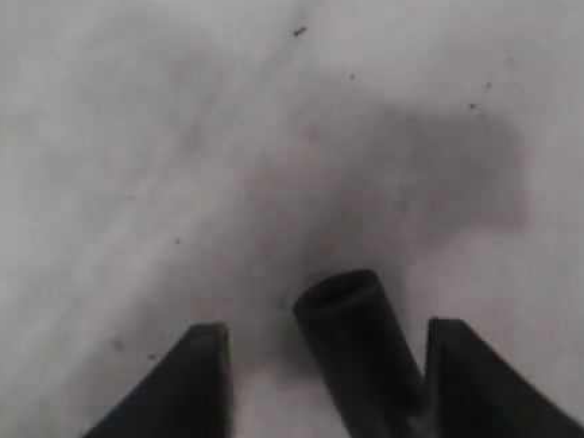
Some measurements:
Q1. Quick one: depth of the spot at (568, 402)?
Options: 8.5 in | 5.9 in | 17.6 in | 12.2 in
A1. 5.9 in

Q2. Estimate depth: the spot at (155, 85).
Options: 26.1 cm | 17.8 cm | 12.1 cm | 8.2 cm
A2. 12.1 cm

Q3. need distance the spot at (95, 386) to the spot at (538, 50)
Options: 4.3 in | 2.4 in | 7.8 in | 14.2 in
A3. 4.3 in

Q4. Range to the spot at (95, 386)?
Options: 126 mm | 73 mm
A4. 126 mm

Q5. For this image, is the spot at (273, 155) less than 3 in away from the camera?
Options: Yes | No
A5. No

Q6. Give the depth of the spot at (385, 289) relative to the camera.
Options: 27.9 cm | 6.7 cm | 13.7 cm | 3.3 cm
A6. 13.7 cm

